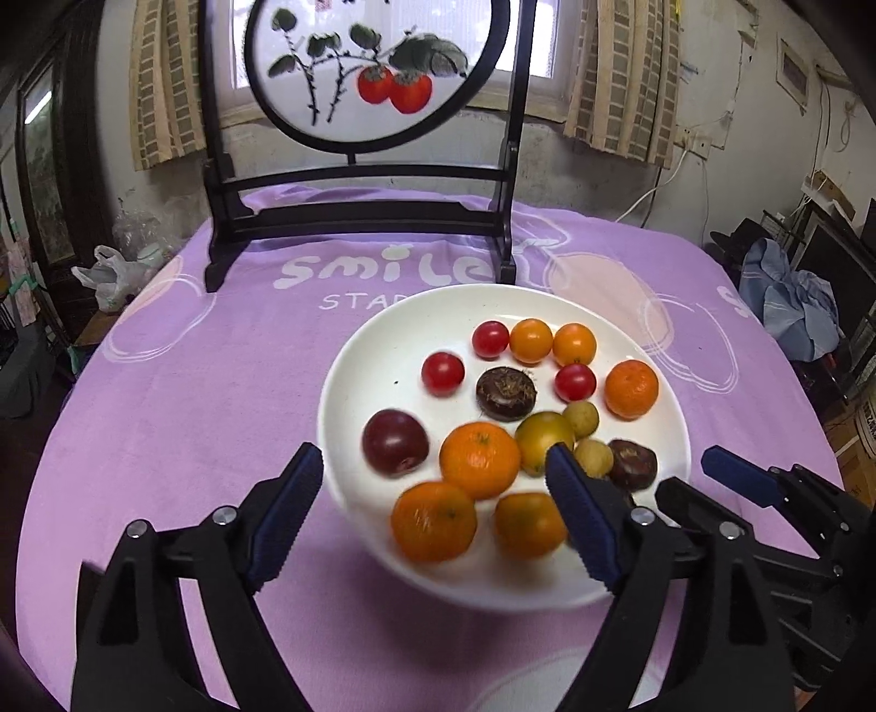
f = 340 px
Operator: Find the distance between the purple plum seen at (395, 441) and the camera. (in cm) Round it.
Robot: 18 centimeters.
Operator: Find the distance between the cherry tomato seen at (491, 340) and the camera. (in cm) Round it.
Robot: 25 centimeters.
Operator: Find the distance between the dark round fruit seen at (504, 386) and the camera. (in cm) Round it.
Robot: 22 centimeters.
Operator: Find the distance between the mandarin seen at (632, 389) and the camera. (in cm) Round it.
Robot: 21 centimeters.
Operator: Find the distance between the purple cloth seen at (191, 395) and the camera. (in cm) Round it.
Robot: 23 centimeters.
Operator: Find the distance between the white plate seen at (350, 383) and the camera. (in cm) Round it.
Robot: 22 centimeters.
